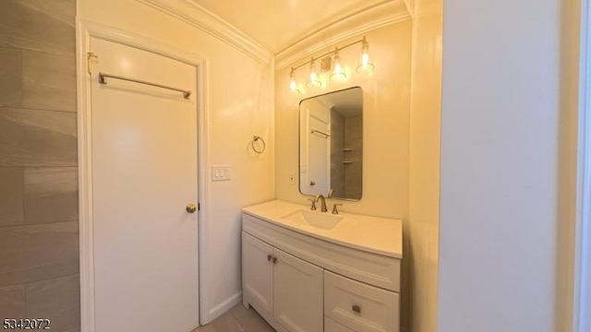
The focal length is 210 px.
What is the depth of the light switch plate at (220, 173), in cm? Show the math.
Endpoints: (211, 173), (231, 173)
Actual span: about 16.7 cm
Span in pixels = 231 - 211 = 20 px
Distance from the camera = focal length * actual span / span in pixels = 210 * 16.7 / 20 = 175.3 cm
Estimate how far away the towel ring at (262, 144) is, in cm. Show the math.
Endpoints: (258, 136), (258, 153)
Actual span: about 18.1 cm
Span in pixels = 153 - 136 = 17 px
Distance from the camera = focal length * actual span / span in pixels = 210 * 18.1 / 17 = 223.6 cm
